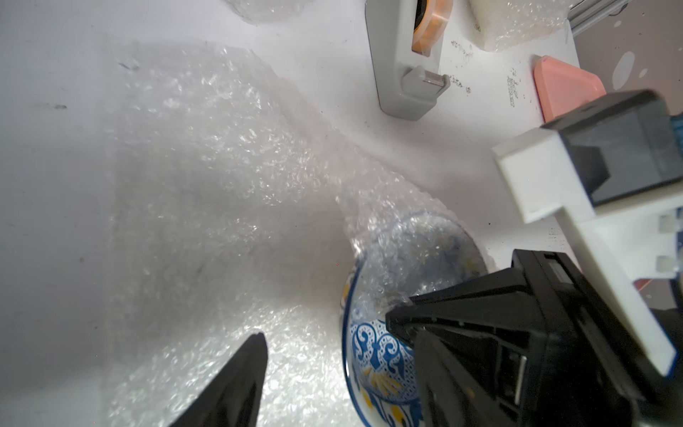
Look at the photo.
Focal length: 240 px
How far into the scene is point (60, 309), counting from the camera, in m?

0.111 m

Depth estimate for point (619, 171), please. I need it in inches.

3.1 in

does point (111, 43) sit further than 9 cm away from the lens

Yes

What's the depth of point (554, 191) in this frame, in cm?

8.8 cm

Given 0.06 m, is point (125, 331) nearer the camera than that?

No

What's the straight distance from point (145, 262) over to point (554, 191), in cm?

19.0 cm

